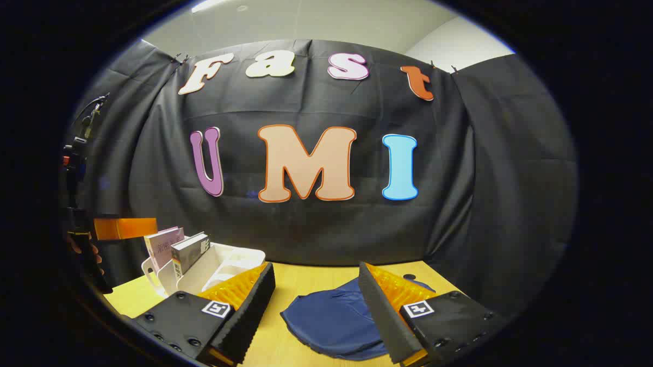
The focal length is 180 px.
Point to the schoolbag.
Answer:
[333, 319]

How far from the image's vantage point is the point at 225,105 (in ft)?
1.89

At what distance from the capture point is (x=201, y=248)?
333 millimetres

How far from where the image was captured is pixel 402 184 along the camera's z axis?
0.69 metres

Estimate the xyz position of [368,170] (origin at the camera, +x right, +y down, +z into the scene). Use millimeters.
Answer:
(167, -59, 669)

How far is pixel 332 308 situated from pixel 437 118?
3.349 ft

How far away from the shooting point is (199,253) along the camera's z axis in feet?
1.05

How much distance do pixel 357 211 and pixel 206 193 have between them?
2.051 ft

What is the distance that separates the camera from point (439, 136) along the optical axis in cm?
72.0

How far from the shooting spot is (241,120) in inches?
23.27

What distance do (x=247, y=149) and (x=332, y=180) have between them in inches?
13.91

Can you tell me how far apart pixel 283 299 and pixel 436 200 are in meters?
0.80

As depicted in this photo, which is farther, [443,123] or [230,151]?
[443,123]

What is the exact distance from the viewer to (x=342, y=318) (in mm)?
304

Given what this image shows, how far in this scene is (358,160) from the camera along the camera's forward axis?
2.159 feet

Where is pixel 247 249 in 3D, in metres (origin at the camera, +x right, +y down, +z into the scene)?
(-0.212, 0.202, 0.403)

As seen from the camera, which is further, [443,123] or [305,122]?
[443,123]
